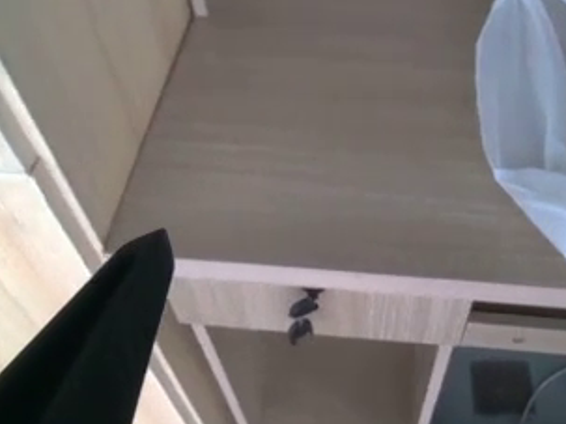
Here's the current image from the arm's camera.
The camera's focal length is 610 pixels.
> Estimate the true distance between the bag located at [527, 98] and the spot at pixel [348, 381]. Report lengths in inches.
Roughly 24.4in in a straight line.
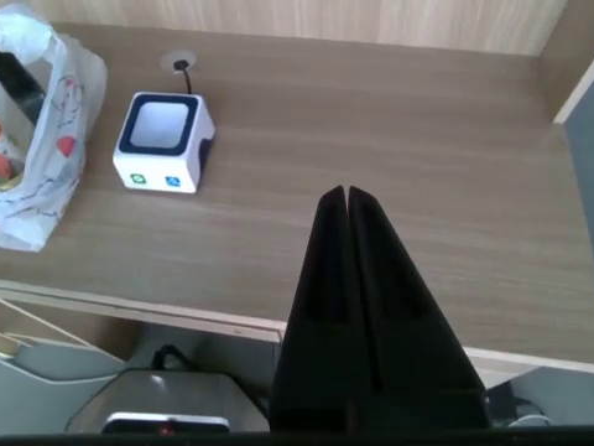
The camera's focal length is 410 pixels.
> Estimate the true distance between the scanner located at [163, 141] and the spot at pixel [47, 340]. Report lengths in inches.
Roughly 34.7in in a straight line.
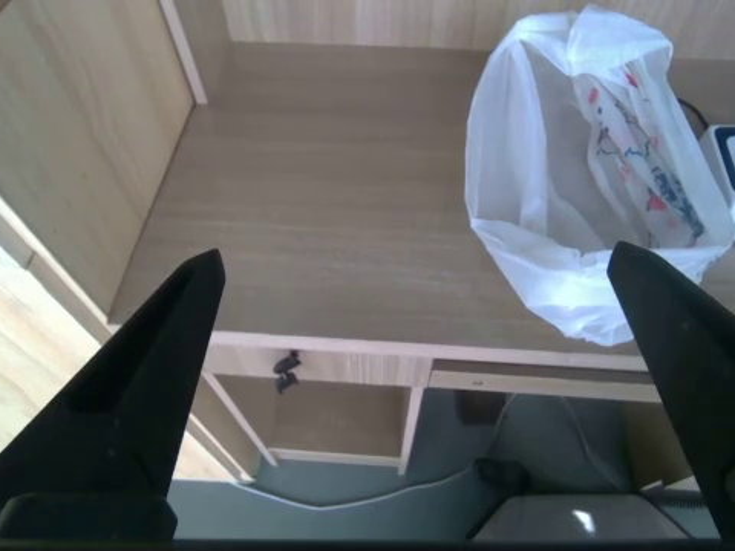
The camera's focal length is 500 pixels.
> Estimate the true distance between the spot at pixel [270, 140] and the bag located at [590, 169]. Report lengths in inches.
Roughly 14.0in in a straight line.
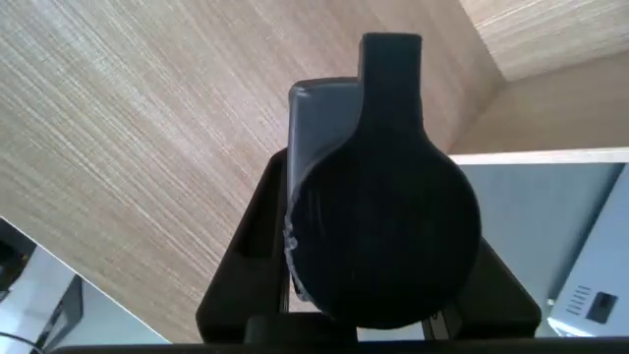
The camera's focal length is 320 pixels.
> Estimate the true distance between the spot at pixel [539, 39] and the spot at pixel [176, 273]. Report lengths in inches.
Roughly 15.6in in a straight line.
